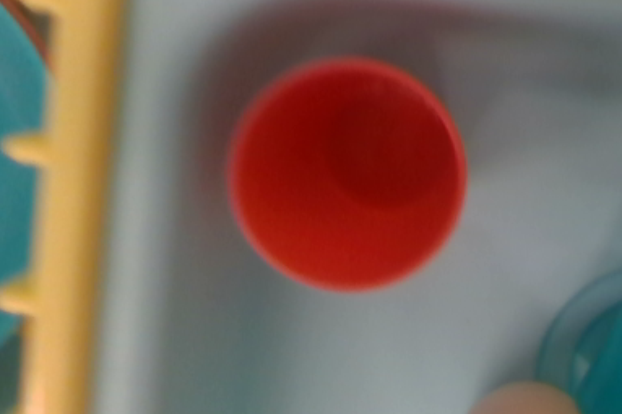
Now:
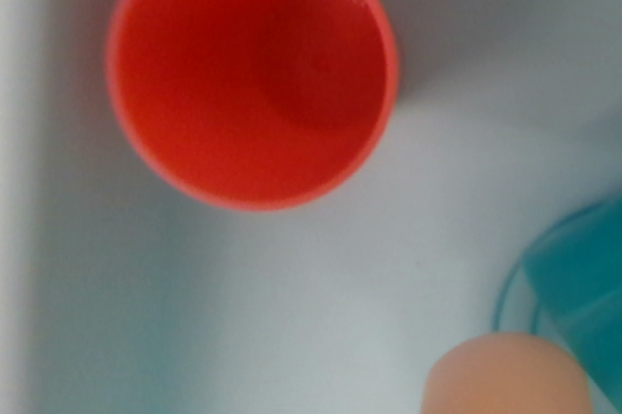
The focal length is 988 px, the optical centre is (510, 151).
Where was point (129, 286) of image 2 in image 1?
[230, 358]
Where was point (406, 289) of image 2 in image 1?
[461, 351]
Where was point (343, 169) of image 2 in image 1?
[425, 260]
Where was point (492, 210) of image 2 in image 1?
[535, 279]
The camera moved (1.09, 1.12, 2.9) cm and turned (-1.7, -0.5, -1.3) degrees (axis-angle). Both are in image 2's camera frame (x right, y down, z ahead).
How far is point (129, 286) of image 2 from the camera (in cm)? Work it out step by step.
In image 1: (230, 358)
Lens distortion: small
With the camera's turn undone = (230, 358) rotated by (1.7, 0.5, 1.3) degrees = (237, 321)
Disparity in x = 237 - 129 = 108 px
Pixels from centre = 237 - 510 = -273 px
Depth = (focal length · move right - pixels from centre · move ahead) / disparity = (988 · 1.09 - (-273) · 2.9) / 108 = (1076.92 - (-791.7)) / 108 = 1868.62 / 108 = 17.3 cm
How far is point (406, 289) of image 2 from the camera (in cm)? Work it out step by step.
In image 1: (461, 351)
Lens distortion: small
With the camera's turn undone = (461, 351) rotated by (1.7, 0.5, 1.3) degrees = (466, 320)
Disparity in x = 466 - 406 = 60 px
Pixels from centre = 466 - 510 = -44 px
Depth = (focal length · move right - pixels from centre · move ahead) / disparity = (988 · 1.09 - (-44) · 2.9) / 60 = (1076.92 - (-127.6)) / 60 = 1204.52 / 60 = 20.1 cm
